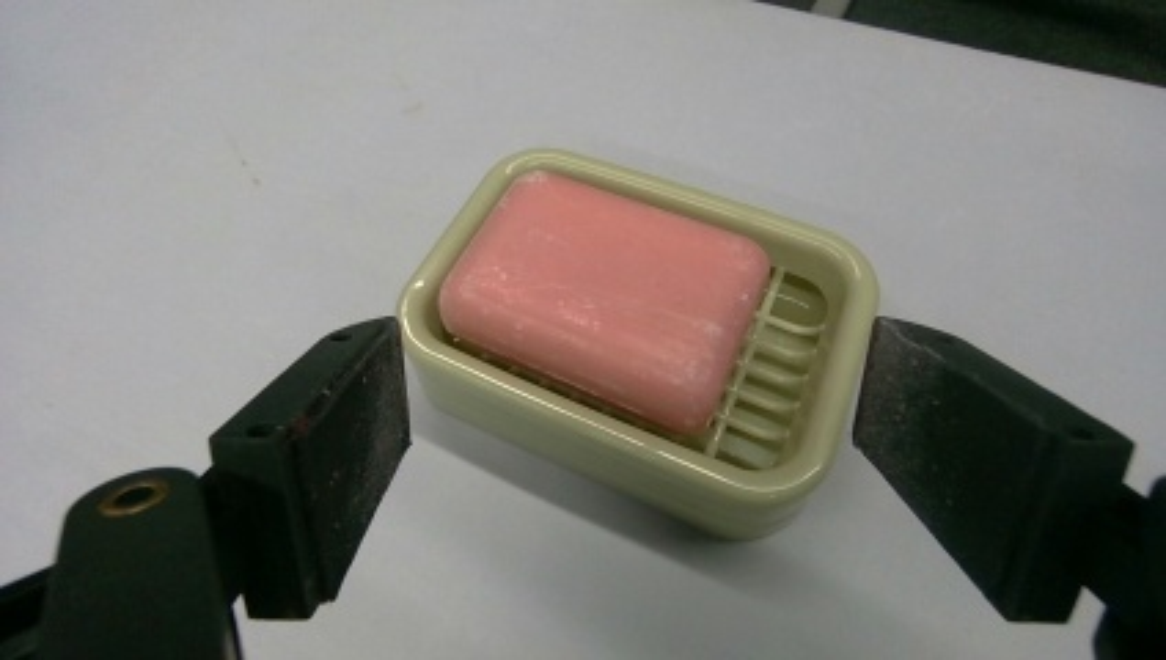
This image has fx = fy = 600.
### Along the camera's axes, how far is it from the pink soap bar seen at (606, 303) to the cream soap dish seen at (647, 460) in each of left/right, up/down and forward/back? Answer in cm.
right by 1.0; down by 3.8; back by 0.5

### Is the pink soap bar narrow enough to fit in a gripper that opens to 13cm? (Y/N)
Y

